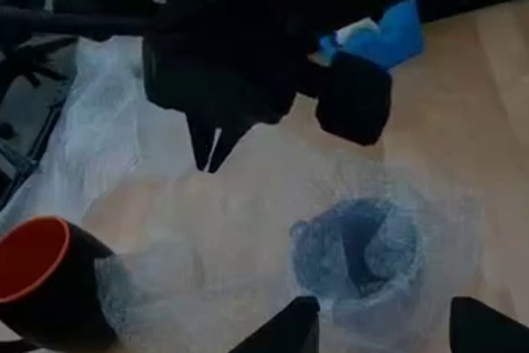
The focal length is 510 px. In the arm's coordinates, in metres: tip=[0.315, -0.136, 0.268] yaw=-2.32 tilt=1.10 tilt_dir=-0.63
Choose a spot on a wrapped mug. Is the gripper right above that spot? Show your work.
Wrapped mug: at (371, 253)
Spot straight below the gripper: below the picture
Error right in the picture ≈ -0.028 m
Error up in the picture ≈ 0.174 m
Picture right, in the arm's axes = (cos(yaw), sin(yaw)) = (cos(-2.32), sin(-2.32)) = (-0.681, -0.732)
Picture up, in the arm's axes = (-sin(yaw), cos(yaw)) = (0.732, -0.681)
Move = error right × picture right + error up × picture up = -0.028 × (-0.681, -0.732) + 0.174 × (0.732, -0.681) = (0.146, -0.098) m
Target = tip + move = (0.315, -0.136) + (0.146, -0.098) = (0.461, -0.234) m
Length of the move = √(0.146² + (-0.098)²) = 0.176 m
Lined up (within 0.02 m)? 0.176 ≥ 0.02, so no
